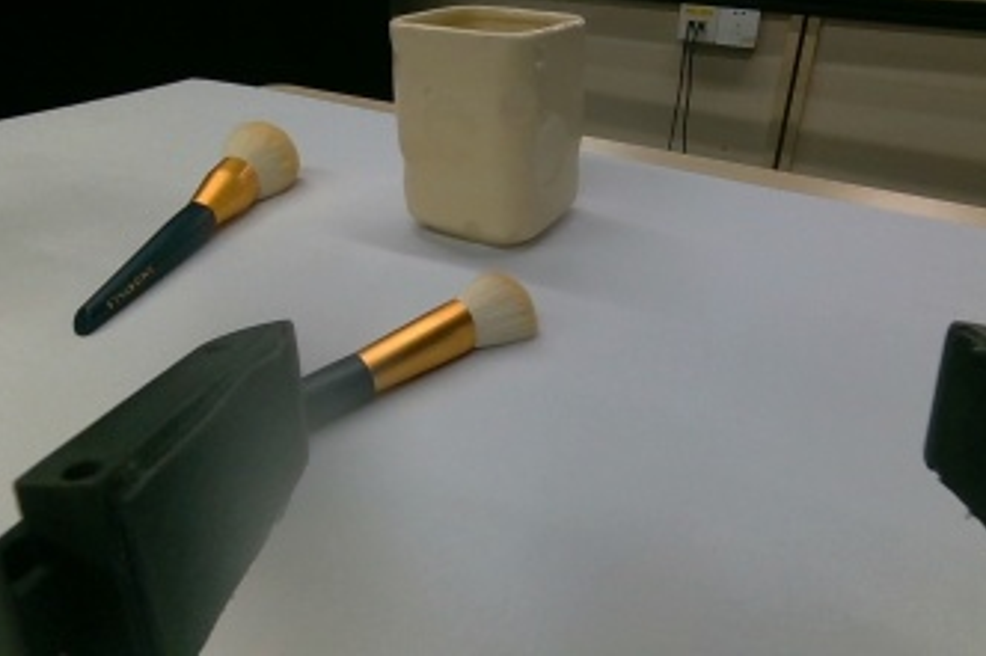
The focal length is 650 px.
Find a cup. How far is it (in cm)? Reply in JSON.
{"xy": [485, 57], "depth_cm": 29.0}
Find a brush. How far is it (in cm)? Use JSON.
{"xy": [253, 173], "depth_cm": 37.6}
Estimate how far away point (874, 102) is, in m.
1.37
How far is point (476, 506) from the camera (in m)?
0.20
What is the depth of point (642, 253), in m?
0.34
